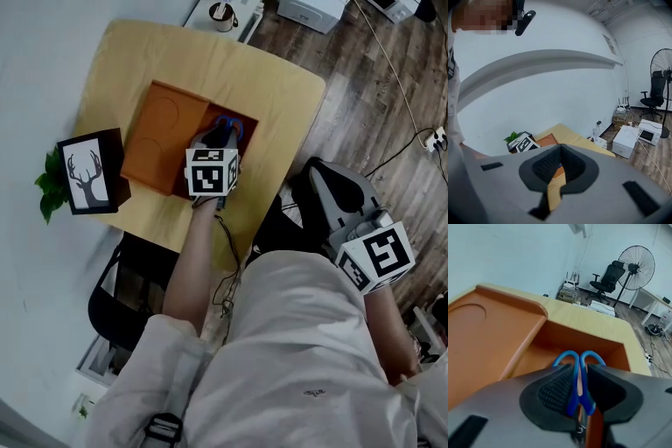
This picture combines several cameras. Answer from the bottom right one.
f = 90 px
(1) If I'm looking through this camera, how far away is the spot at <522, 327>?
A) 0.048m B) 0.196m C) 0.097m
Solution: C
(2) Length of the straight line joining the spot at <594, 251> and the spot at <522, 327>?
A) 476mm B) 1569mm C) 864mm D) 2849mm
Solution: D
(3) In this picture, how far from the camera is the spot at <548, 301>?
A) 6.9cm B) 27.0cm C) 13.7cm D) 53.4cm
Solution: B
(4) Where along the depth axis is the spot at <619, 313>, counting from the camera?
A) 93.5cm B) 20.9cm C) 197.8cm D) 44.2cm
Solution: C
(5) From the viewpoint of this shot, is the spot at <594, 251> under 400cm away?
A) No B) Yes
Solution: B
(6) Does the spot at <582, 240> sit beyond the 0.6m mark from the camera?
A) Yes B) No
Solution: A
